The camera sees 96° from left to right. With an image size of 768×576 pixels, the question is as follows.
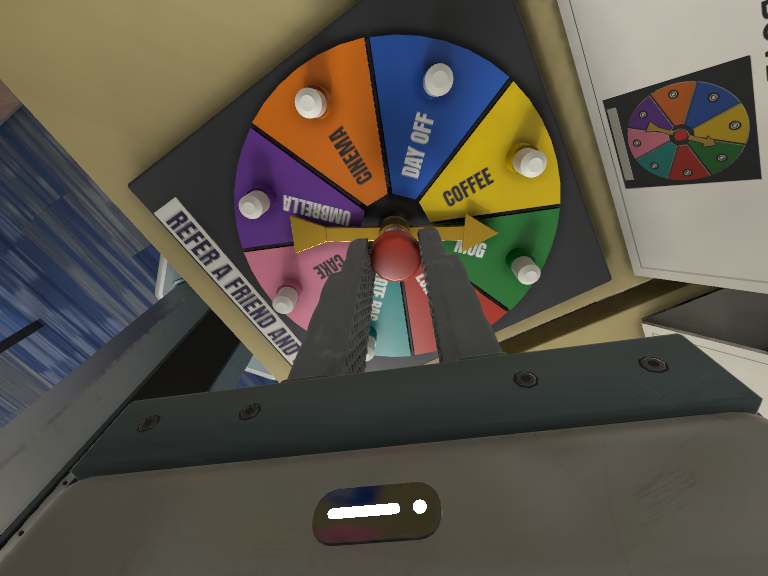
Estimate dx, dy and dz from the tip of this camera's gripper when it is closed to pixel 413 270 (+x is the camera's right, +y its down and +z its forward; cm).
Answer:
(1.0, 1.1, -0.9)

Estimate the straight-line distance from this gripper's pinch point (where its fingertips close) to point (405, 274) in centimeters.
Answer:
1.7

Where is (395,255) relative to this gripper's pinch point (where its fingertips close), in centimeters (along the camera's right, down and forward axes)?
(-0.1, 0.3, -1.3)

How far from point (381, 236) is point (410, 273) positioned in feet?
0.087

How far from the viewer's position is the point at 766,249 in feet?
0.654

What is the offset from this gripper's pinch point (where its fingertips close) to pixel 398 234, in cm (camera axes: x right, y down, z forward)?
(0.1, -0.8, -1.7)

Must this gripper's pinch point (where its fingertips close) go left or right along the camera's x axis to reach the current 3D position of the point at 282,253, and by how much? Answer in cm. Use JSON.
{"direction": "left", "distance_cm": 8.4}

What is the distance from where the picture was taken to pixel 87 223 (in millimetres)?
1122

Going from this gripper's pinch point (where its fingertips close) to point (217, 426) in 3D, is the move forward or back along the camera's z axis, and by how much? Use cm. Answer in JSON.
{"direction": "back", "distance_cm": 13.3}

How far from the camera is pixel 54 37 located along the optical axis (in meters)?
0.224

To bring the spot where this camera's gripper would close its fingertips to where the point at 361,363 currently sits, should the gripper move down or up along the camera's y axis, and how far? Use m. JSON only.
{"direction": "down", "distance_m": 0.050}

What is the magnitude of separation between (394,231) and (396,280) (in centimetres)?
2.8

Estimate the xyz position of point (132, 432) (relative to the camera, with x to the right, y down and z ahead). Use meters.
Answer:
(-0.055, 0.032, 0.077)

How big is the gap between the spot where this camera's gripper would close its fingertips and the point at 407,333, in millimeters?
107

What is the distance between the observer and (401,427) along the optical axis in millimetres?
65

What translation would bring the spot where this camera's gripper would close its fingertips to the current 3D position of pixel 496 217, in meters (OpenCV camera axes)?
(0.072, -0.028, 0.039)

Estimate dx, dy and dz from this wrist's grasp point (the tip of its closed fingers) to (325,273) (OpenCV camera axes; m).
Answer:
(-0.052, 0.010, 0.062)

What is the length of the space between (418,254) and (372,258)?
26 mm

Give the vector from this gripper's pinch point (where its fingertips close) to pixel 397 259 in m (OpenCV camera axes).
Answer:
(0.000, 0.005, -0.012)

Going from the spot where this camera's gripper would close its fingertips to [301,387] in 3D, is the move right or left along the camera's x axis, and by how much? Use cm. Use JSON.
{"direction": "left", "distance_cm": 2.6}
